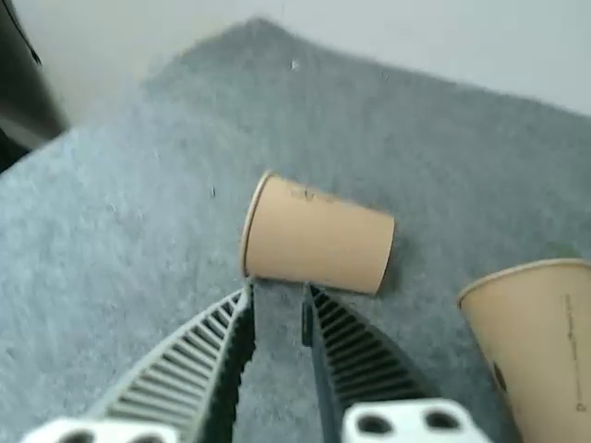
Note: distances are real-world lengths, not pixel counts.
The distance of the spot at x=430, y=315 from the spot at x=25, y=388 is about 249mm.
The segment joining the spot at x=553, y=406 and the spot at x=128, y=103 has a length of 399mm.
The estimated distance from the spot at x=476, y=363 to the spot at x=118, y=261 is 242mm.
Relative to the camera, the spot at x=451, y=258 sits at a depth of 279mm.
